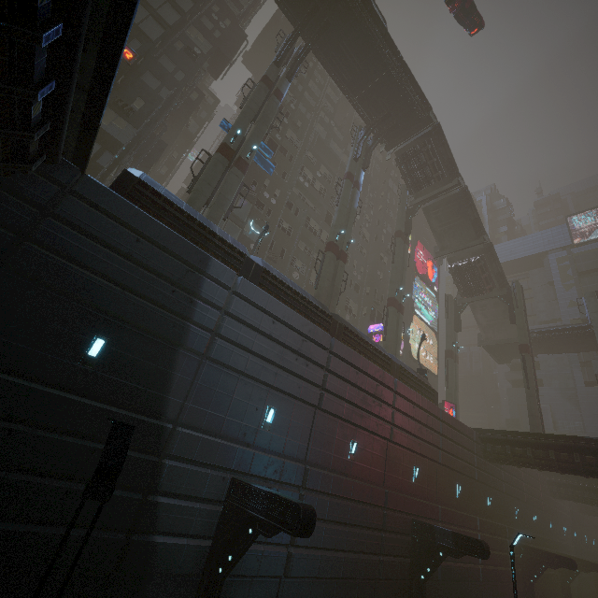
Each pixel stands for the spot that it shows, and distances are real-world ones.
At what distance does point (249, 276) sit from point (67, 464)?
860cm

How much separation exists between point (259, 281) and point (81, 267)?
263 inches

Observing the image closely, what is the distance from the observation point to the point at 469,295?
36.1 metres

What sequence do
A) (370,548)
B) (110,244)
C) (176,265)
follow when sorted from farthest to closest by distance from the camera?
(370,548) > (176,265) > (110,244)

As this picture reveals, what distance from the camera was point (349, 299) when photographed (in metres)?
36.1

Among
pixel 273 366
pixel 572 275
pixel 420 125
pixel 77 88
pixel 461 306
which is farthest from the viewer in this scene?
pixel 572 275

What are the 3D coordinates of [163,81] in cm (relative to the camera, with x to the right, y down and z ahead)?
(-1142, -1837, 2528)

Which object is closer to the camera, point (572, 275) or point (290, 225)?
point (290, 225)

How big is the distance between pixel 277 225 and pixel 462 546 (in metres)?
26.5

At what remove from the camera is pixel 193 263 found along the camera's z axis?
11.1 meters

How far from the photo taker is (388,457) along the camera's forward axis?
54.4 feet

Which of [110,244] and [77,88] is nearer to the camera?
[77,88]

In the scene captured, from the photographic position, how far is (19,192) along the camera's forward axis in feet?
26.6

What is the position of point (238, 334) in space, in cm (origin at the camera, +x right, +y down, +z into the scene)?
(-236, 137, 1169)

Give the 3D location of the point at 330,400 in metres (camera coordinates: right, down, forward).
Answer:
(1.49, 4.83, 14.25)

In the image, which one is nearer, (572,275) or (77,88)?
(77,88)

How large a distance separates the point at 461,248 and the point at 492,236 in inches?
2213

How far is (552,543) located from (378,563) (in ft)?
106

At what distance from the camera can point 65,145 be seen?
347 inches

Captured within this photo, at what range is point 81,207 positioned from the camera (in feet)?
29.6

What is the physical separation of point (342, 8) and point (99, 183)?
87.9 ft

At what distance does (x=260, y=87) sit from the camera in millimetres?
22641

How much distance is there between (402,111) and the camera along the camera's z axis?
1171 inches
